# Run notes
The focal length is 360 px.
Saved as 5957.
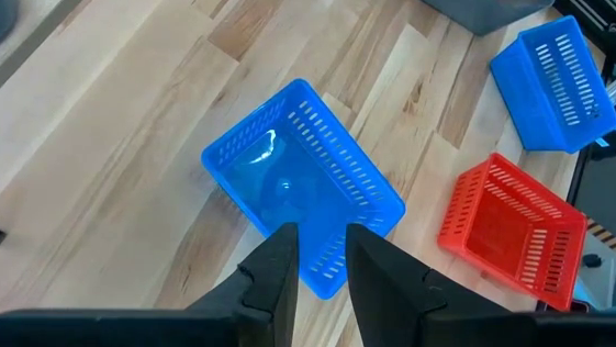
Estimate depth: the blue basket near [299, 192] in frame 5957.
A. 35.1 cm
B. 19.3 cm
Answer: A
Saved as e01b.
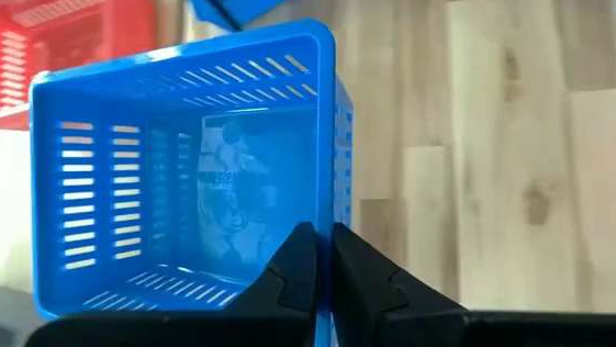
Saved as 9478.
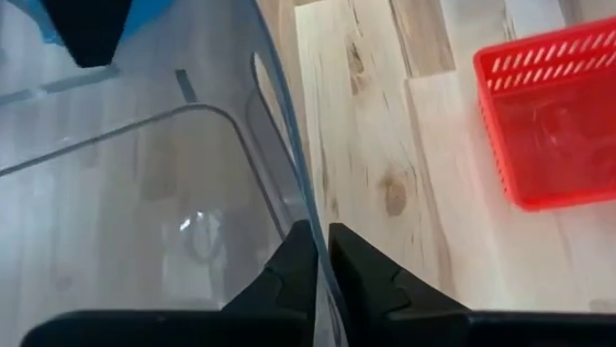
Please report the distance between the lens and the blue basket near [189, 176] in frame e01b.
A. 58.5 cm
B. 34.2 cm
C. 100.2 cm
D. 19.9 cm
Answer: D
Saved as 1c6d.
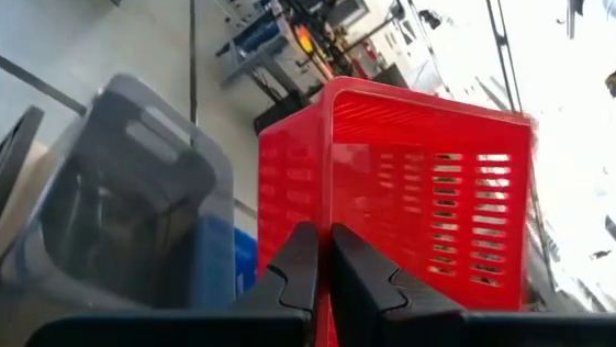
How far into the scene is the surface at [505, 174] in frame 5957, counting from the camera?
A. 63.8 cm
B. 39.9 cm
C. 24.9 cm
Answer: B
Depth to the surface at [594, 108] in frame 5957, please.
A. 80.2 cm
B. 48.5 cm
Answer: B
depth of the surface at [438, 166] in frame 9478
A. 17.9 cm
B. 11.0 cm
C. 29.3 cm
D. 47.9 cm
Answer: C
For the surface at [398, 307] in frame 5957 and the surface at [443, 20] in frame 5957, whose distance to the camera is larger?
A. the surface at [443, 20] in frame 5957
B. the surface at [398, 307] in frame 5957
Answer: A
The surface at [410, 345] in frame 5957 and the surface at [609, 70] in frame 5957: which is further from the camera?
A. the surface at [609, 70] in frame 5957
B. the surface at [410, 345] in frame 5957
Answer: A
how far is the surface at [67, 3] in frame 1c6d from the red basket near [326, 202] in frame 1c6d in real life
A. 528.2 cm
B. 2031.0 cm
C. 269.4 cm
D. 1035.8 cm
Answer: C
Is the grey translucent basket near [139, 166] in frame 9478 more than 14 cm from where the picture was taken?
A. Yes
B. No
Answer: A
